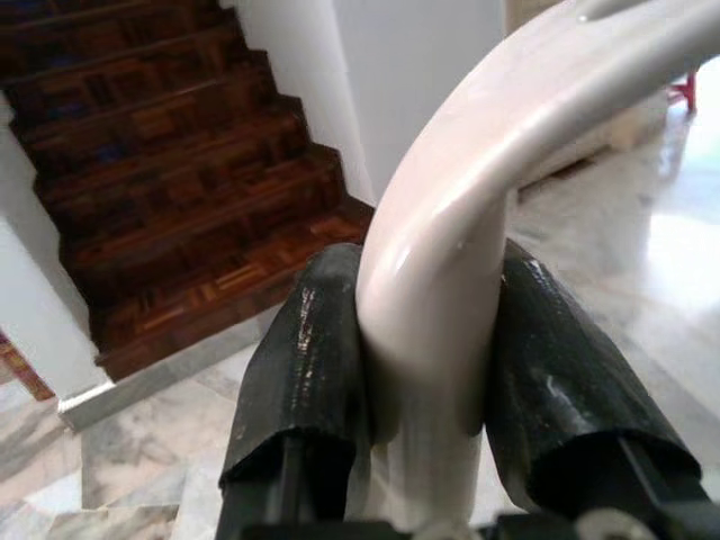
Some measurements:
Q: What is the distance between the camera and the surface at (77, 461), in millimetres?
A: 1139 mm
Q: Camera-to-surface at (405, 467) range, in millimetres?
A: 79 mm
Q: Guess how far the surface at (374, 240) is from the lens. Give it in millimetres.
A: 63 mm
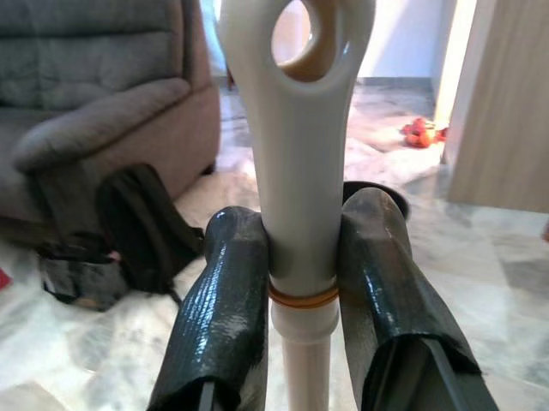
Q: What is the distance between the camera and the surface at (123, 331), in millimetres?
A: 1034 mm
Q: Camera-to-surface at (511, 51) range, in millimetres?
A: 1151 mm
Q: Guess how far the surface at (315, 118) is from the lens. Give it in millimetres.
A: 68 mm
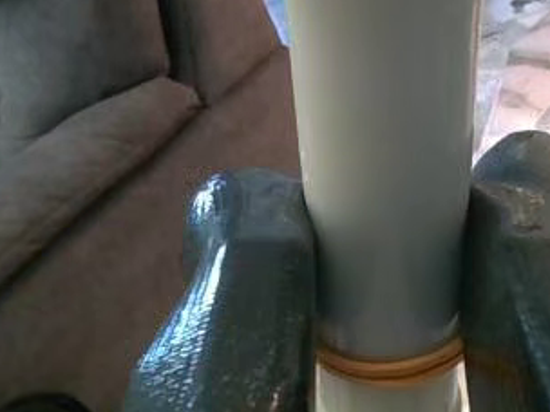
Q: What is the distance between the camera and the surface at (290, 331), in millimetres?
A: 72 mm
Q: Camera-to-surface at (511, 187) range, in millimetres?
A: 91 mm
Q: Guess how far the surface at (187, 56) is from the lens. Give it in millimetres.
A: 1064 mm
